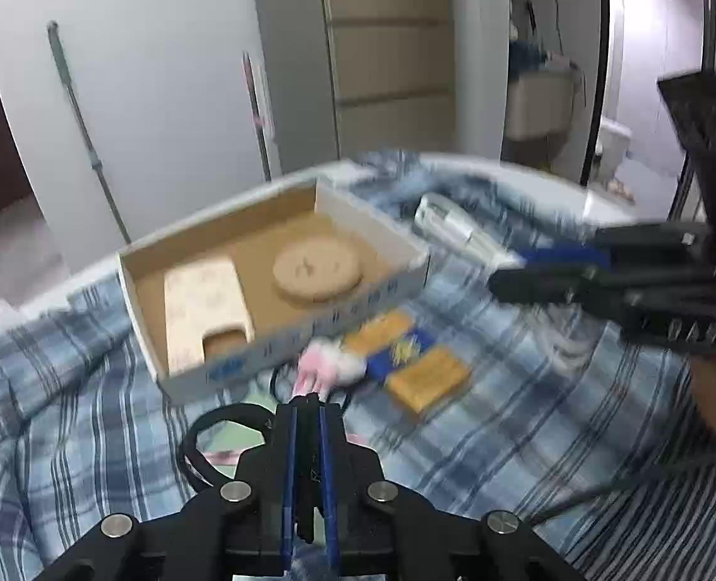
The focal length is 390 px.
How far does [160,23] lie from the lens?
953 mm

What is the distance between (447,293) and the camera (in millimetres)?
349

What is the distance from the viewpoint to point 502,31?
1347 mm

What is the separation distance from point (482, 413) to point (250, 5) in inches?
59.02

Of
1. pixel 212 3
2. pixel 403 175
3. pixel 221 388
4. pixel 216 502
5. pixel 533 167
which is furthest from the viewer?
pixel 533 167

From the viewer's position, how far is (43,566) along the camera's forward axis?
0.13 m

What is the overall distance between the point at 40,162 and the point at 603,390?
149.4 centimetres

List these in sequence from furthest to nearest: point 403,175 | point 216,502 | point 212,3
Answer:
point 212,3, point 403,175, point 216,502

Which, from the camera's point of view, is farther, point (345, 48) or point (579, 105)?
point (579, 105)

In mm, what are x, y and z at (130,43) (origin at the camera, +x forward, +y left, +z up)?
(930, 712, 845)

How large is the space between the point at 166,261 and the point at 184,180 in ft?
3.68

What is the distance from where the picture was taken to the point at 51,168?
3.135ft

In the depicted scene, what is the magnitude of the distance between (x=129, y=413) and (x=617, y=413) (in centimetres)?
37.0

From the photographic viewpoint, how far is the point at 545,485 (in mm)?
202

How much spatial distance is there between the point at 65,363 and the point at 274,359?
18.4 cm

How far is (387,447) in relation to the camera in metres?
0.23

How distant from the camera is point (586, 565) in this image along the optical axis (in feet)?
0.51

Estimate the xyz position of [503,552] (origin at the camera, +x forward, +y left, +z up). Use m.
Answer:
(0.059, -0.030, -0.050)

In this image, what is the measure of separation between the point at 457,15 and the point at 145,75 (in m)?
1.22

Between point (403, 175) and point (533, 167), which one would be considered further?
point (533, 167)

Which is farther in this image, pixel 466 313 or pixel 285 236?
pixel 285 236

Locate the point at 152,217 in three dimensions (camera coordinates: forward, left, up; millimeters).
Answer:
(1300, 764, 286)

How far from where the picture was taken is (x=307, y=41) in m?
1.00
